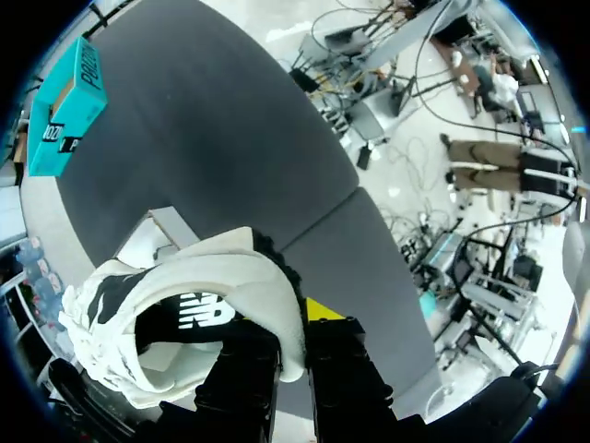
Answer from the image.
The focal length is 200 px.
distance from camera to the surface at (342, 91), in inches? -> 37.0 in.
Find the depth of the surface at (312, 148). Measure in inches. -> 15.5 in.
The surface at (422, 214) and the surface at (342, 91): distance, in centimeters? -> 118.7 cm.
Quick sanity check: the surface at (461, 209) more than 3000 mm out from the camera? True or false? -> False.
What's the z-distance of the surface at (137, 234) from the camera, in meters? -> 0.280 m.
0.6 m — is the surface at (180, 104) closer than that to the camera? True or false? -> True.
